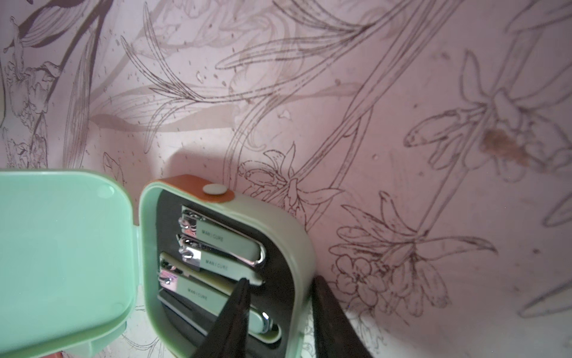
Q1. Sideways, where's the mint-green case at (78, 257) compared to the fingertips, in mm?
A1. Looks like 123mm to the left.

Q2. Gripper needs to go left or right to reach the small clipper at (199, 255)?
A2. Left!

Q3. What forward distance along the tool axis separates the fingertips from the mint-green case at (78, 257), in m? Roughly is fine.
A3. 0.02m or so.

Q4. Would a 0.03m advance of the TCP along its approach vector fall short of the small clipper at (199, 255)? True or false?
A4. false

